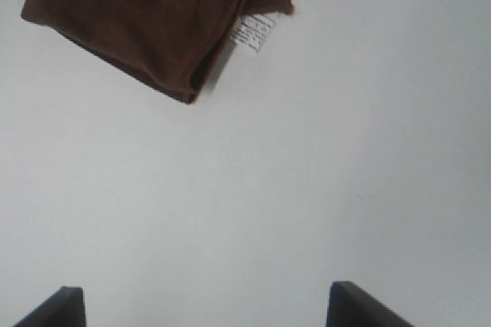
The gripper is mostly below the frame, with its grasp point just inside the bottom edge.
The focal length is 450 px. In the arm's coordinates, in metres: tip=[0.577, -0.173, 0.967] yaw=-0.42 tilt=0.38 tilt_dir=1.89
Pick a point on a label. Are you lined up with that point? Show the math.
Label: at (251, 31)
Where the gripper would land: (273, 217)
Offset right in the image ≈ -0.018 m
Offset up in the image ≈ 0.133 m
Image right, in the arm's axes = (cos(yaw), sin(yaw)) = (cos(-0.42), sin(-0.42)) = (0.913, -0.408)
Image up, in the arm's axes = (-sin(yaw), cos(yaw)) = (0.408, 0.913)
Move = offset right × image right + offset up × image up = -0.018 × (0.913, -0.408) + 0.133 × (0.408, 0.913) = (0.038, 0.129) m
Goal = tip + move = (0.577, -0.173) + (0.038, 0.129) = (0.615, -0.044) m
Length of the move = √(0.038² + 0.129²) = 0.134 m
Lined up (within 0.02 m)? 0.134 ≥ 0.02, so no
